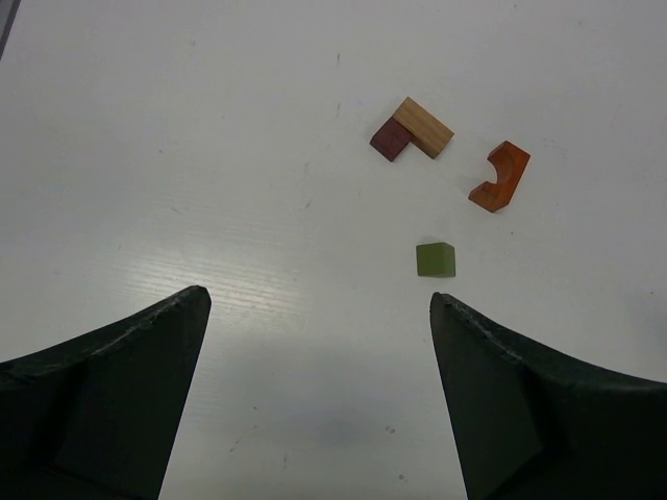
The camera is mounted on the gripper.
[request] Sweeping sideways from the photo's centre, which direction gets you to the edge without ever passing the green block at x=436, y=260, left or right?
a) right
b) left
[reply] b)
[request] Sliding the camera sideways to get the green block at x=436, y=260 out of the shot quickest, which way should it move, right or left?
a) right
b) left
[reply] b)
